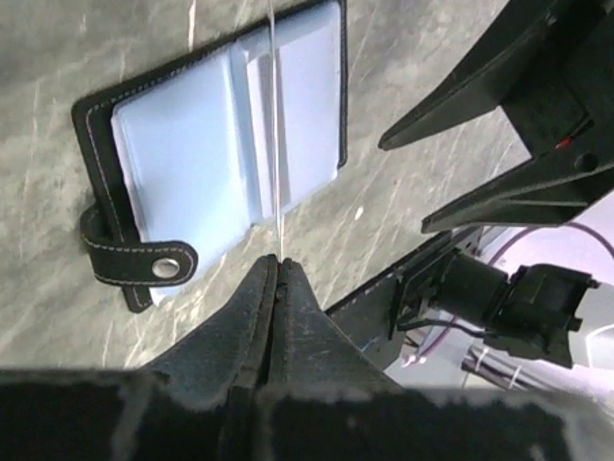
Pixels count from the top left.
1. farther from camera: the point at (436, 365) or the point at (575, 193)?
point at (436, 365)
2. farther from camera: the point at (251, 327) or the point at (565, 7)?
point at (565, 7)
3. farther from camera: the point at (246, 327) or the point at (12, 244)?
point at (12, 244)
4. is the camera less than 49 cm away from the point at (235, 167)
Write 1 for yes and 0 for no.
1
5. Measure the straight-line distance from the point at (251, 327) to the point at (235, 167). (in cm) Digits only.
17.7
